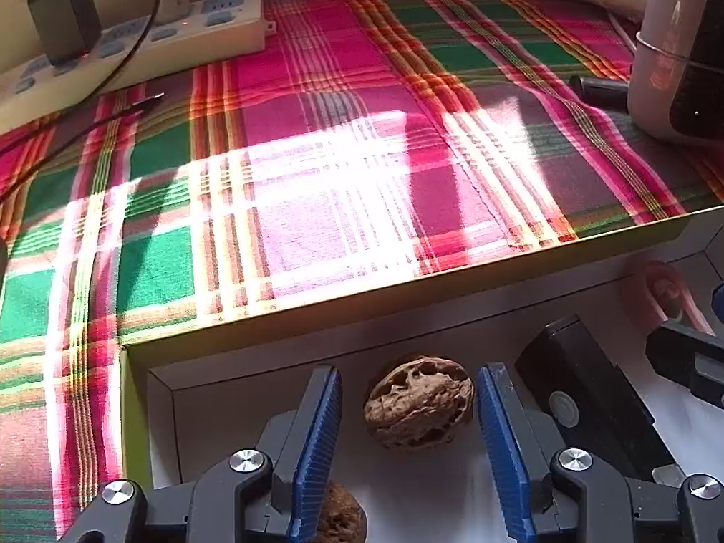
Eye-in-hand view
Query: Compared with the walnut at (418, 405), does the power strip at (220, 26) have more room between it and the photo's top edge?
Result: no
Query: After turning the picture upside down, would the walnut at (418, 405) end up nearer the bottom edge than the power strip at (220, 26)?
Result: no
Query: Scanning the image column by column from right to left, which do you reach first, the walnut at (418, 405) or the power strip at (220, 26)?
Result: the walnut
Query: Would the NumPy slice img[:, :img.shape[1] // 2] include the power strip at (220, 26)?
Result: yes
